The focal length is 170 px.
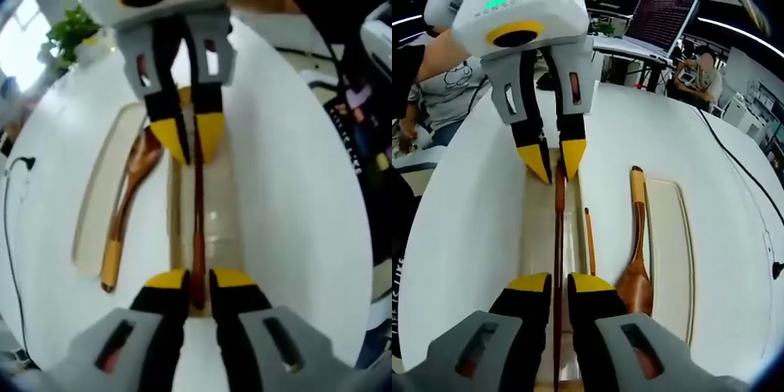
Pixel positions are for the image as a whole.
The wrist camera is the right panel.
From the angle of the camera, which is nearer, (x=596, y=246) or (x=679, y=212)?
(x=596, y=246)

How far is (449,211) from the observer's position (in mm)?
136

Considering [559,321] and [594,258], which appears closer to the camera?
[559,321]

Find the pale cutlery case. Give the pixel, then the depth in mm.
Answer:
(673, 245), 161 mm

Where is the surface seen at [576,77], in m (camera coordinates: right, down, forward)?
(-0.005, -0.088, 0.107)

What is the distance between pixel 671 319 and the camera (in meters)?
0.118

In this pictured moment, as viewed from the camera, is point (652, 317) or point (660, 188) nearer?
point (652, 317)

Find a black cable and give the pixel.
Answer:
(762,187)

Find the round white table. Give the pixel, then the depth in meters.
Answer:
(464, 229), 0.131 meters

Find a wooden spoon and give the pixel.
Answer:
[636,245]

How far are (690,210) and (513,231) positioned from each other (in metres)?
0.204

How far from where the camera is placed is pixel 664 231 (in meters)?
0.168

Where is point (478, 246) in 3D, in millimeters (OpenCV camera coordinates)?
(-96, 46, 126)

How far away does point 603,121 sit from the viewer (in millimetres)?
261

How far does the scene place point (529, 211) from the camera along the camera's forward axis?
0.508ft

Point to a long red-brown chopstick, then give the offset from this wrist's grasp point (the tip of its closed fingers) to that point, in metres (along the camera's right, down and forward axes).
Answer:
(559,229), offset (-0.016, -0.026, 0.022)

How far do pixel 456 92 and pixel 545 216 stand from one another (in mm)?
572

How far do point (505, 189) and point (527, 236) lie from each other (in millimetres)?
57

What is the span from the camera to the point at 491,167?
17.6 cm

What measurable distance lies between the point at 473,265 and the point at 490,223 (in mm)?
43

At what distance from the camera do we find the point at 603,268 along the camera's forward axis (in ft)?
0.454

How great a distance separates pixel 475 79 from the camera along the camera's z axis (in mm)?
365
